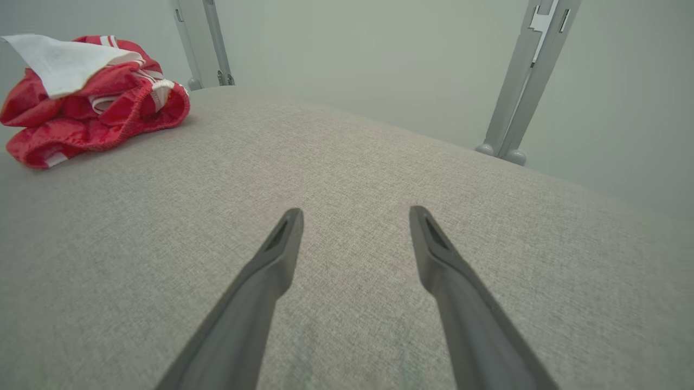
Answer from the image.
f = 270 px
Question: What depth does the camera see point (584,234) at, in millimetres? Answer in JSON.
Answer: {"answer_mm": 203}

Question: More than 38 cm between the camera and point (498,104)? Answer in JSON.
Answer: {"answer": true}

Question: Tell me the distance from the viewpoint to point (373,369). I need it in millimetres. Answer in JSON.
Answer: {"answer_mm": 128}

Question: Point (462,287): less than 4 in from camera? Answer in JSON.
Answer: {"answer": true}

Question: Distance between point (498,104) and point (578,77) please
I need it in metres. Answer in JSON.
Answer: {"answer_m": 0.133}

